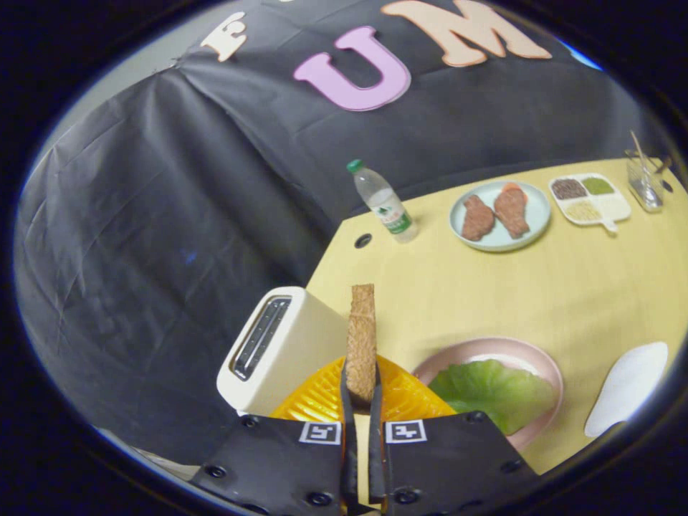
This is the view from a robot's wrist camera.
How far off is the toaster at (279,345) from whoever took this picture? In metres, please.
Approx. 0.25 m

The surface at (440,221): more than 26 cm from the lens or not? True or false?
True

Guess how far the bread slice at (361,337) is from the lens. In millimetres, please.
Approx. 116 mm

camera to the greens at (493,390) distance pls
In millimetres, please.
Approx. 172 mm

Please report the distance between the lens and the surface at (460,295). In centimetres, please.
Approx. 32 cm

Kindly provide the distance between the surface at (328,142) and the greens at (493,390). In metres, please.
Approx. 0.74 m

